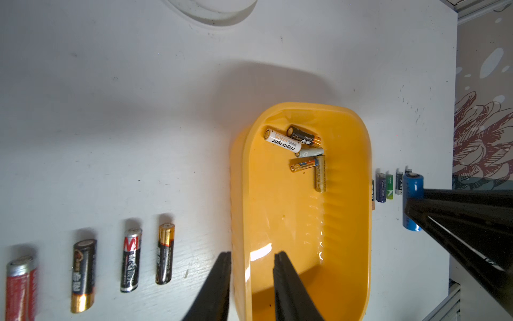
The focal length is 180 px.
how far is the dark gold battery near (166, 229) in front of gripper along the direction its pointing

2.3 inches

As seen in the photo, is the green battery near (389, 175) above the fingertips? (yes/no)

yes

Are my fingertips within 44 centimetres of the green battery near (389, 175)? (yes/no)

yes

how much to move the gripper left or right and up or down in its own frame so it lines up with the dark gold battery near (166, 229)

3.2 inches left and 1.6 inches down

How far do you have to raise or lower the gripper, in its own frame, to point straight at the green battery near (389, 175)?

3.7 inches down

